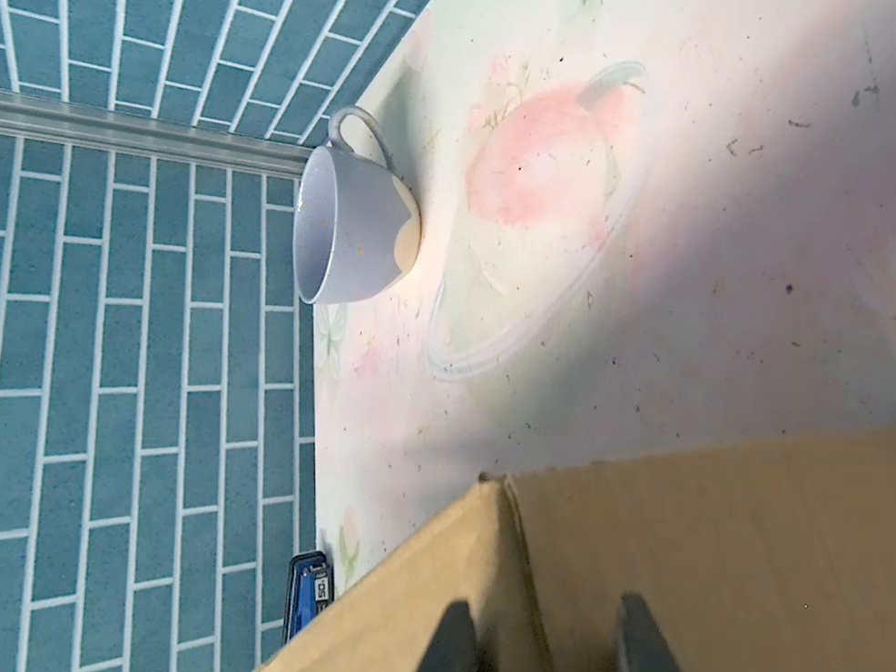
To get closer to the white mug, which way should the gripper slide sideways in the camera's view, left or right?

Left

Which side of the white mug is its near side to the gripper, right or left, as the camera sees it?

Right

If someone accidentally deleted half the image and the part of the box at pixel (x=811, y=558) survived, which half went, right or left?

Left

